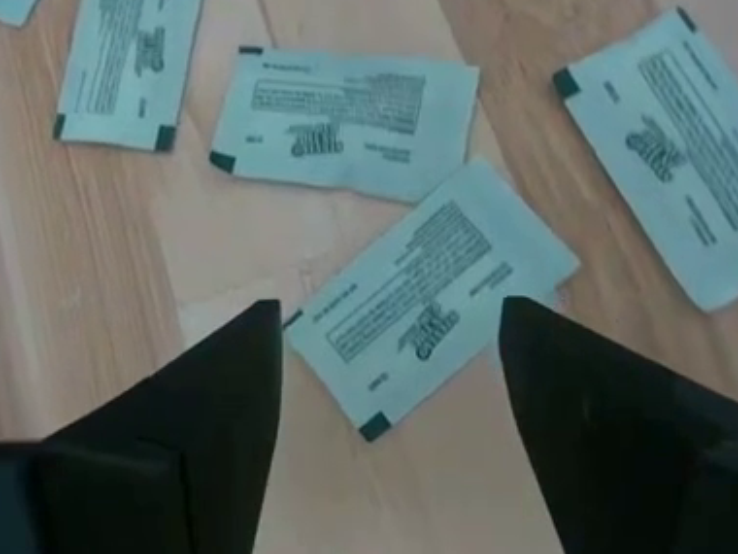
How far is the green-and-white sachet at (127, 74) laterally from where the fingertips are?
left 2.7 in
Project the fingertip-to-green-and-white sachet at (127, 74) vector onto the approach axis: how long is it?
approximately 3.0 in
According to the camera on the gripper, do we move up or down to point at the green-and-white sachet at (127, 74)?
up
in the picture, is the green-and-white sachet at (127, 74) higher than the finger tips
yes
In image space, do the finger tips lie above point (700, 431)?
yes
